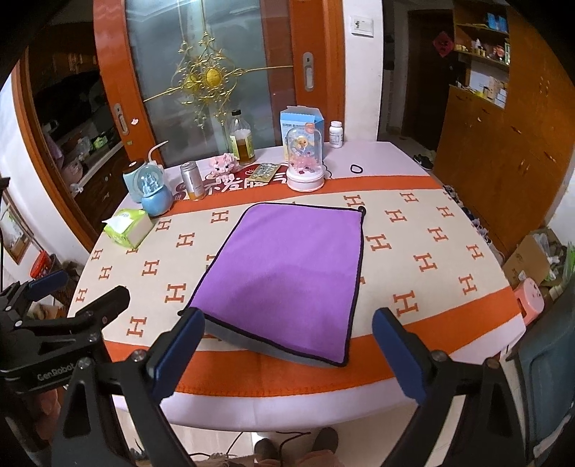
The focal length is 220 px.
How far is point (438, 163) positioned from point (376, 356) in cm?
240.0

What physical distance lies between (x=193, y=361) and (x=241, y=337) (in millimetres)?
99

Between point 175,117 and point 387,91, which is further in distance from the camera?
point 387,91

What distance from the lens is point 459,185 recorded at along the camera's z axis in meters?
1.601

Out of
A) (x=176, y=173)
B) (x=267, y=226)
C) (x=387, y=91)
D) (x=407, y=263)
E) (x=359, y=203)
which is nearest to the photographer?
(x=407, y=263)

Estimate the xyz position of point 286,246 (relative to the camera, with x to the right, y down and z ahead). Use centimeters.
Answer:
(-0.3, -0.2, 45.6)

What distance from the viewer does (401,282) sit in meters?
0.380

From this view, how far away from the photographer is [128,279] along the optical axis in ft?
1.412

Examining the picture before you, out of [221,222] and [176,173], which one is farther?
[176,173]

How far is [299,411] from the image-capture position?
0.253 meters

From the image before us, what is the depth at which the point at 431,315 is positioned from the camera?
0.327 meters

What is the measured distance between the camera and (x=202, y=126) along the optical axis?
2.519 feet

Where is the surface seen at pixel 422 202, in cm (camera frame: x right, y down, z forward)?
(38.0, -12.7, 53.5)

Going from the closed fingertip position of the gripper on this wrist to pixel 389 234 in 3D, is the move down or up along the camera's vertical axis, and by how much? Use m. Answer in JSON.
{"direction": "up", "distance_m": 0.066}

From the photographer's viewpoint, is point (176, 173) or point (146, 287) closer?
point (146, 287)

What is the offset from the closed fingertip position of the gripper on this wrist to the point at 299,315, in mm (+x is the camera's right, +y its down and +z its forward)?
(17, 78, 225)

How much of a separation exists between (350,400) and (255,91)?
0.955 m

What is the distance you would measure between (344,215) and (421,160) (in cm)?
238.9

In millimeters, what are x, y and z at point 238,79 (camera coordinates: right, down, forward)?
(-186, -628, 632)

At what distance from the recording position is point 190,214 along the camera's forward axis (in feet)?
1.857

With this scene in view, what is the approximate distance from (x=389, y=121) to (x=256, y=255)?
347.6 cm

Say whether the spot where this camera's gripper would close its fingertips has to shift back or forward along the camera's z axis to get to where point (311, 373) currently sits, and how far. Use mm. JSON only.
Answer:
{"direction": "forward", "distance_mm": 163}

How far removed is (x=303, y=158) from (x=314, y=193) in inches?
3.97

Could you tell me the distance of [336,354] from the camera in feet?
1.002

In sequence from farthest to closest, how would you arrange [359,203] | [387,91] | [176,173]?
[387,91], [176,173], [359,203]

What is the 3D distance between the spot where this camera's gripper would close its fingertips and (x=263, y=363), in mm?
232

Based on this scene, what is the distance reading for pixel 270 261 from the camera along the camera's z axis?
0.432 metres
